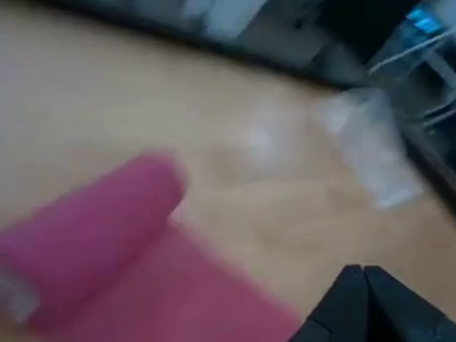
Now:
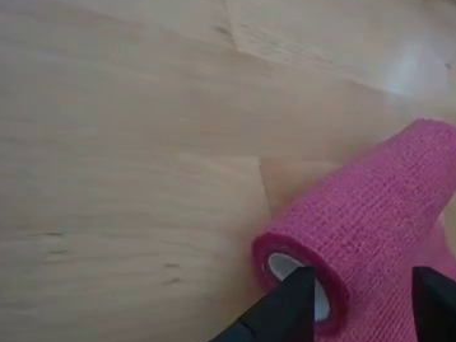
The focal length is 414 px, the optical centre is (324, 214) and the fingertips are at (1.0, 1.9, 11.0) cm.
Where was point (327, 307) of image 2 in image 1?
[37, 300]
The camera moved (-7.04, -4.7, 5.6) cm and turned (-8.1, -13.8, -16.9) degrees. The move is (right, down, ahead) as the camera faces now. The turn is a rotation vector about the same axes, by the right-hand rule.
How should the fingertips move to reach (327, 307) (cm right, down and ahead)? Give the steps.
In image 1: (37, 300)
Lens distortion: small
Without the rotation = (37, 300) rotated by (8.1, 13.8, 16.9) degrees = (163, 172)
Disparity in x = 163 − 327 = -164 px
Pixels from centre = 163 − 324 = -161 px
Depth = (focal length × move right − pixels from centre × move ahead) / disparity = (414 × (-7.04) − (-161) × 5.6) / (-164) = (-2914.56 − (-901.6)) / (-164) = -2012.96 / (-164) = 12.3 cm
Right of the camera = (x − centre x) × depth / focal length = (327 − 324) × 12.3 / 414 = 0.1 cm
Down from the camera = (y − centre y) × depth / focal length = (307 − 214) × 12.3 / 414 = 2.8 cm
From the fingertips = (right, down, depth) − fingertips = (0.1, 2.8, 12.3) − (1.0, 1.9, 11.0) = (-0.9, 0.9, 1.3) cm
Between the fingers? maybe
